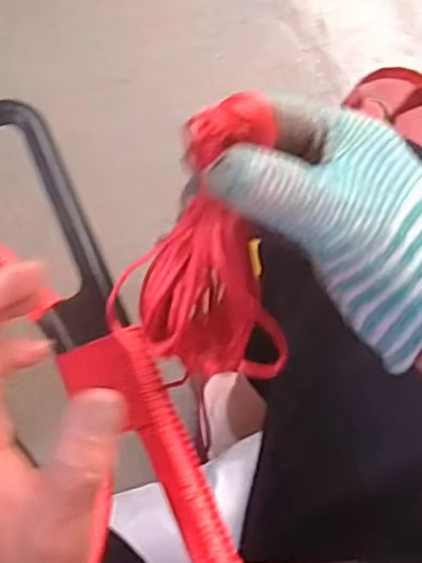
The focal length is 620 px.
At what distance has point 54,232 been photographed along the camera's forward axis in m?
0.98

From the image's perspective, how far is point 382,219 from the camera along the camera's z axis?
0.24 m

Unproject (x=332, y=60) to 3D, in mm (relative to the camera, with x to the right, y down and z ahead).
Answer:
(212, -391, 1082)

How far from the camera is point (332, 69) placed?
107.4cm

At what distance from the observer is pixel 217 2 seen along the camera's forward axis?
41.84 inches

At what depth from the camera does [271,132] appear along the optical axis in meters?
0.25

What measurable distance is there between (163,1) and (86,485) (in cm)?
99.1

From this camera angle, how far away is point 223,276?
0.26 metres

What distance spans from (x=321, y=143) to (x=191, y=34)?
2.829 feet

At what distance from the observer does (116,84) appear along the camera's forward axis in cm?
97.0

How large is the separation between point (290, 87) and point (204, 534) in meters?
0.85

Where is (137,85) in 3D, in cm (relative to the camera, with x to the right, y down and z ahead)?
(-12.0, -32.3, 97.9)

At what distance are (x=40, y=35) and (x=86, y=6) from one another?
100 millimetres

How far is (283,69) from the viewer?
1.04 m

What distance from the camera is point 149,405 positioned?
337mm

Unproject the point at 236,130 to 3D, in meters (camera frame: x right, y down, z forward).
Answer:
(0.009, -0.057, 0.230)
